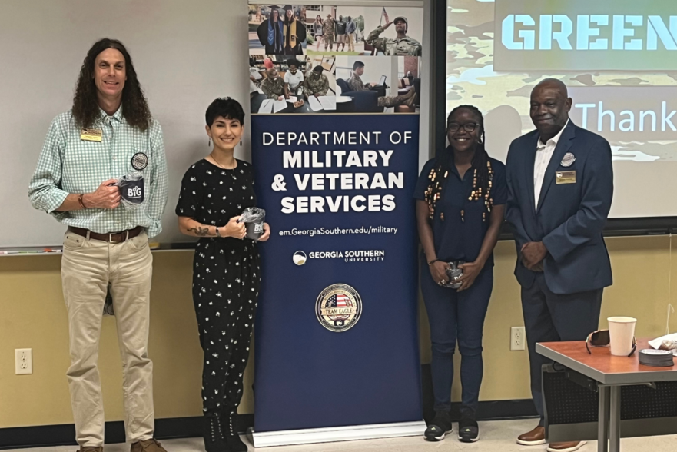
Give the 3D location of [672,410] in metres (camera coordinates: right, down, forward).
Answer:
(1.23, 0.68, 2.95)

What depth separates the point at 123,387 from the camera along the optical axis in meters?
3.77

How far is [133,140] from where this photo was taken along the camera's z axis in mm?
3522

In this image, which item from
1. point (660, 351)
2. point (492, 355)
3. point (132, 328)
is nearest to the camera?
point (660, 351)

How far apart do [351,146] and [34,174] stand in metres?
1.44

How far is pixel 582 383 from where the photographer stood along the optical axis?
2501 millimetres

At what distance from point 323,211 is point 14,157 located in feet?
4.86

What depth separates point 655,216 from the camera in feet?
14.2

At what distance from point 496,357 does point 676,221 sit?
122 cm

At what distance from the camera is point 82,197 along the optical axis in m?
3.37

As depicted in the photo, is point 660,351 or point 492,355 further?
point 492,355

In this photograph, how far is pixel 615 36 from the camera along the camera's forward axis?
13.8 ft

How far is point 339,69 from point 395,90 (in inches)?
11.5

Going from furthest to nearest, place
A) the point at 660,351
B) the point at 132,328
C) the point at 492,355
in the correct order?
the point at 492,355 → the point at 132,328 → the point at 660,351

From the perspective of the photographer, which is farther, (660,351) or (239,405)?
(239,405)

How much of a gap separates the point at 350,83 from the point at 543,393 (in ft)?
5.90

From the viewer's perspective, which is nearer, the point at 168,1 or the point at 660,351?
the point at 660,351

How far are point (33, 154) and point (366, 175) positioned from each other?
159 cm

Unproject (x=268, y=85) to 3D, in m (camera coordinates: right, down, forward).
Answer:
(-0.33, -0.66, 3.82)

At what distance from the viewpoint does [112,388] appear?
402 cm

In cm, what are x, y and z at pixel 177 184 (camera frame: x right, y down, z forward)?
(-79, -21, 400)

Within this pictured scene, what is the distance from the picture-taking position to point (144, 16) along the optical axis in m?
3.88

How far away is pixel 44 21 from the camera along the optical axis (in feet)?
12.5
